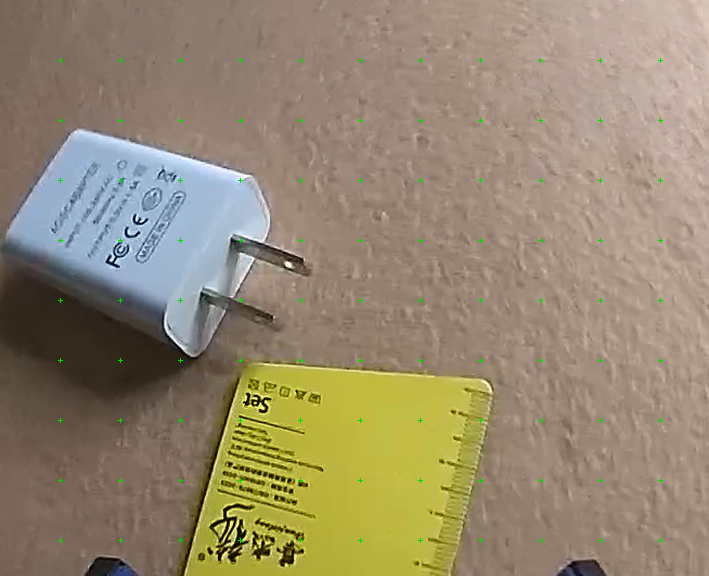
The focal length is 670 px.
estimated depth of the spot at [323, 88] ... 15.9 cm
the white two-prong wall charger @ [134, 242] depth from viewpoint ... 12.1 cm
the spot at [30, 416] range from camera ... 13.4 cm
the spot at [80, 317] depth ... 14.2 cm
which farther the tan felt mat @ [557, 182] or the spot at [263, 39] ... the spot at [263, 39]
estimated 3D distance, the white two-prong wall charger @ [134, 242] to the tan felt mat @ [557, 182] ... 9.0 cm
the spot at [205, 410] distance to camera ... 13.0 cm
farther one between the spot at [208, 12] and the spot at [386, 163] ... the spot at [208, 12]
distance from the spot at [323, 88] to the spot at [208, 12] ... 4.8 cm
